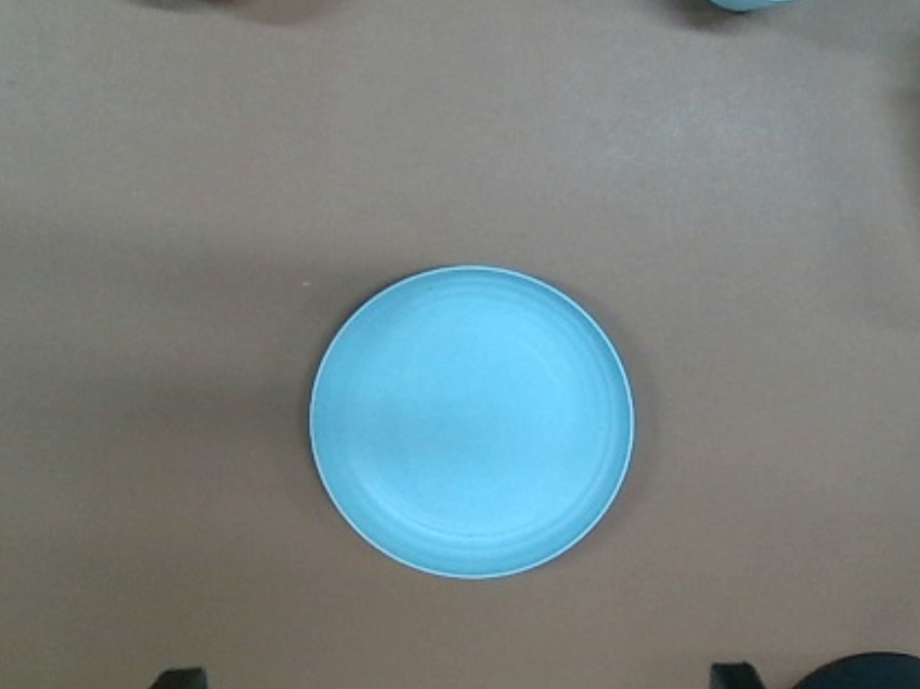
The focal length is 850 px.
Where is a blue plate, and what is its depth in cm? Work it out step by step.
Pixel: (473, 420)
Opposite edges: (311, 404), (630, 440)
Size in pixels = √((630 - 311)² + (440 - 404)²) = 321 px
Actual size ≈ 20.2 cm
Depth = focal length × actual size / size in pixels = 850 × 20.2 / 321 = 53.5 cm
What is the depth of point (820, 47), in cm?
50.3
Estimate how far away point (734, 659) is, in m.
0.580
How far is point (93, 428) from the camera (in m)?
0.548
